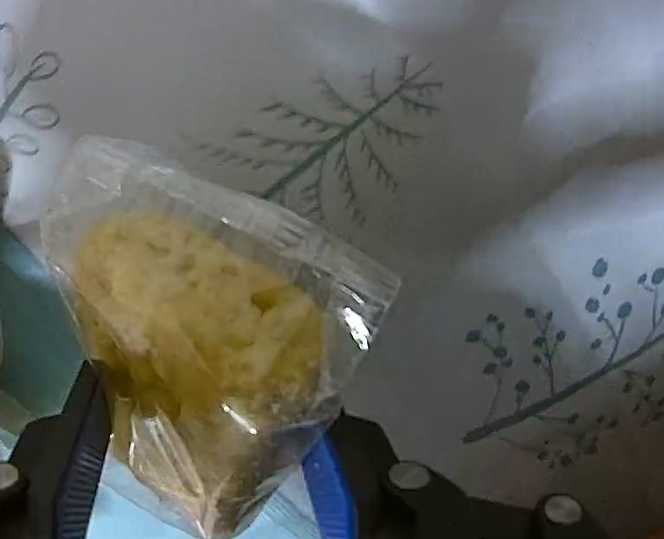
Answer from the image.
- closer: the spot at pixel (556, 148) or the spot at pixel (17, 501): spot at pixel (17, 501)
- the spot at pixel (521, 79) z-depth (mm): 120
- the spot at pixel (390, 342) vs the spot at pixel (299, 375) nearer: spot at pixel (299, 375)
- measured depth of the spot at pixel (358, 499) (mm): 80
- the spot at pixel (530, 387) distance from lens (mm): 169
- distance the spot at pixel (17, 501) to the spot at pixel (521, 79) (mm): 135
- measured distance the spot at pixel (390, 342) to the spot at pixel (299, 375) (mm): 87
